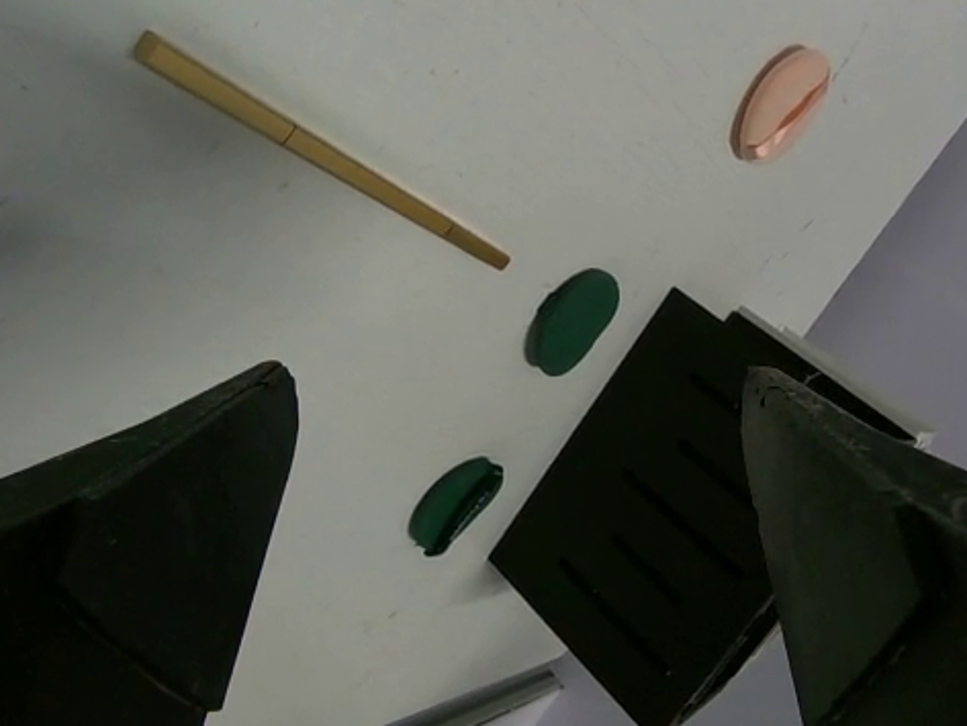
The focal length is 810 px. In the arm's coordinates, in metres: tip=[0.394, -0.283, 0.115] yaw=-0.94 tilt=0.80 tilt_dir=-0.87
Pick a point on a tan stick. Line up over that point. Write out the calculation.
Tan stick: pixel (162, 58)
Going straight down, the gripper lands at: (240, 155)
Gap right in the image ~ -0.010 m
Gap up in the image ~ 0.032 m
Image right, in the arm's axes = (cos(yaw), sin(yaw)) = (cos(-0.94), sin(-0.94)) = (0.590, -0.808)
Image up, in the arm's axes = (-sin(yaw), cos(yaw)) = (0.808, 0.590)
Move = gap right * image right + gap up * image up = -0.010 * (0.590, -0.808) + 0.032 * (0.808, 0.590) = (0.020, 0.027) m
Target = tip + move = (0.394, -0.283) + (0.020, 0.027) = (0.414, -0.256) m
Distance to move = sqrt(0.020**2 + 0.027**2) = 0.034 m
Lined up before moving (within 0.02 m)? 0.034 >= 0.02, so no
